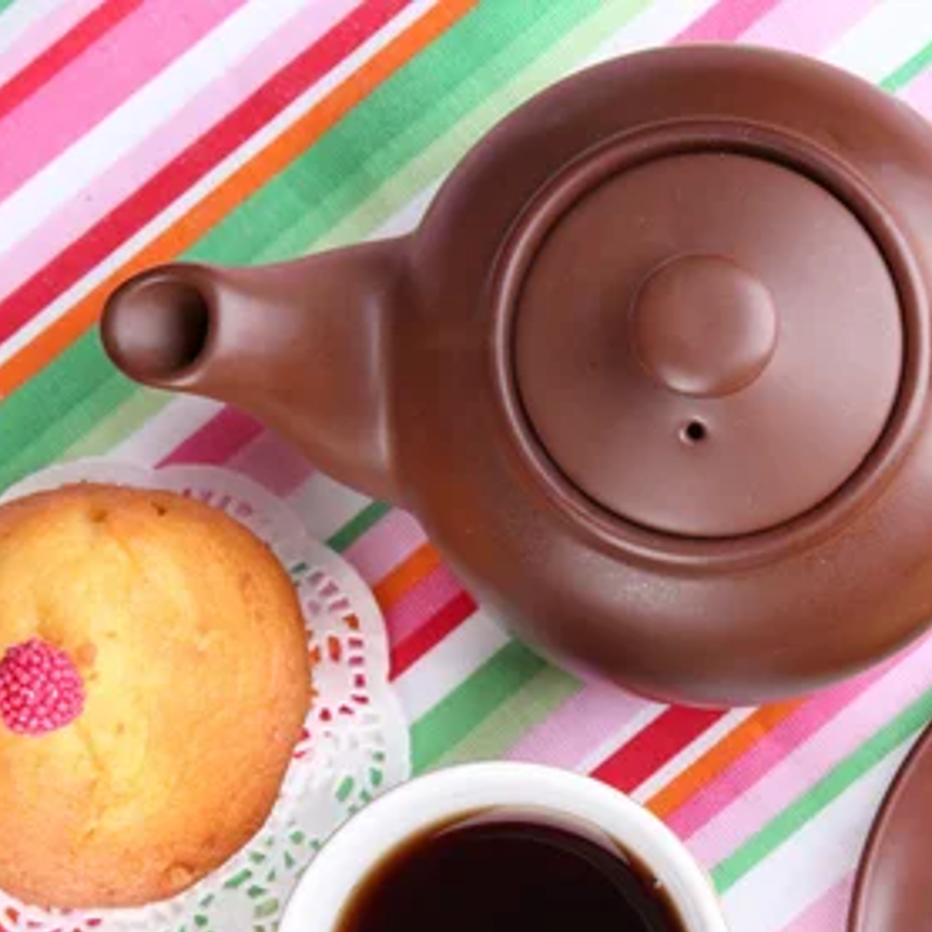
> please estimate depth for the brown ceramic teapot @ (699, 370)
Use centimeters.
47.8cm
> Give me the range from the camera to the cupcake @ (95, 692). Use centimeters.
55.8cm
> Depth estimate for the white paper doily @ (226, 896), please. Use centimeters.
61.8cm
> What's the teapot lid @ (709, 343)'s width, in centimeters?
6.6cm
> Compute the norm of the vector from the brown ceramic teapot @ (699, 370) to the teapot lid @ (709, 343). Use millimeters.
5mm
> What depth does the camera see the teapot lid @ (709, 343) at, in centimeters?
47.7cm
